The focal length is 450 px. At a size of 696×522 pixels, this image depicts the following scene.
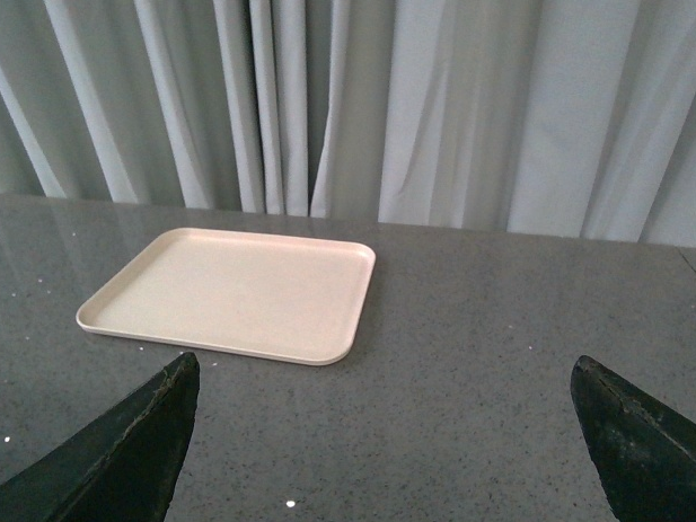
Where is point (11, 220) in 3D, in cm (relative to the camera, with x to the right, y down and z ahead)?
(-54.6, -6.6, 72.4)

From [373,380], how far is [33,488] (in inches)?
14.74

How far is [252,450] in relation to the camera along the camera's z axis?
1.170 feet

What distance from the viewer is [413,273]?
0.582 metres

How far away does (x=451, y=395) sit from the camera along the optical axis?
1.327 feet

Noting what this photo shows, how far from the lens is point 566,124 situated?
1.822 ft

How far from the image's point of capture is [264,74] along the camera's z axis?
0.585 meters

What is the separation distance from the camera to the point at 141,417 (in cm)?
7.5

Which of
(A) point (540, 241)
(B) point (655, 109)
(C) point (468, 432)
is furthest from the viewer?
(A) point (540, 241)

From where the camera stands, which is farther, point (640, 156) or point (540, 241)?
point (540, 241)

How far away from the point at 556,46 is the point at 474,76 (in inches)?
3.73

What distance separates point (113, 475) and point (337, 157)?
622mm

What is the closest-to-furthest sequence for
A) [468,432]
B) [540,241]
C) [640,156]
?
[468,432] → [640,156] → [540,241]

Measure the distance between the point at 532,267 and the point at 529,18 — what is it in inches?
11.88

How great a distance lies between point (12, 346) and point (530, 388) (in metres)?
0.521

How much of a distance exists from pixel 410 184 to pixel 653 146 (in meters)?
0.304

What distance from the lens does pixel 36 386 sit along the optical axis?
41.6 cm

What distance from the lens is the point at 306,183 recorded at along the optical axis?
0.684 metres

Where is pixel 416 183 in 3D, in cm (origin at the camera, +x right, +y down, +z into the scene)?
(9.8, -11.1, 64.5)

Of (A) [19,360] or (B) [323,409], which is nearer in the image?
(B) [323,409]

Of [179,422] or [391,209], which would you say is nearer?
[179,422]

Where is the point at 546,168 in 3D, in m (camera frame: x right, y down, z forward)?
(0.264, -0.123, 0.596)

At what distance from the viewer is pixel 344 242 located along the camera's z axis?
0.622m
